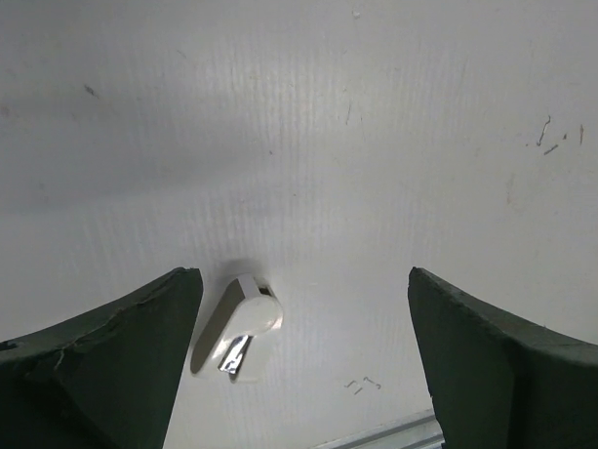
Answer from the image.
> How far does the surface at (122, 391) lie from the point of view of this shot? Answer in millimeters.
89 millimeters
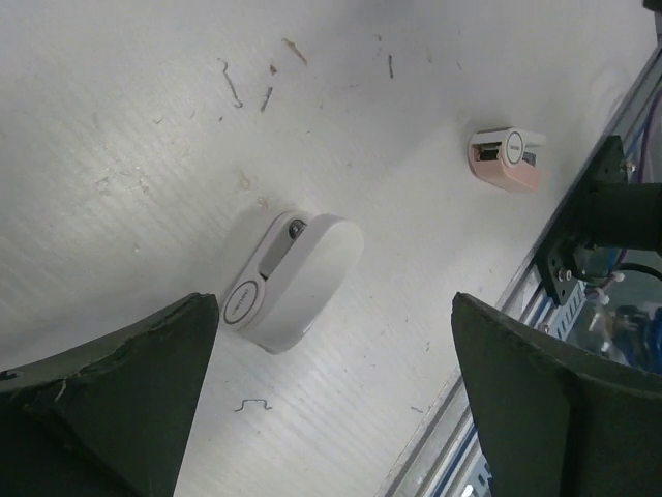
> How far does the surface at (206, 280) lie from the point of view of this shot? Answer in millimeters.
174 millimeters
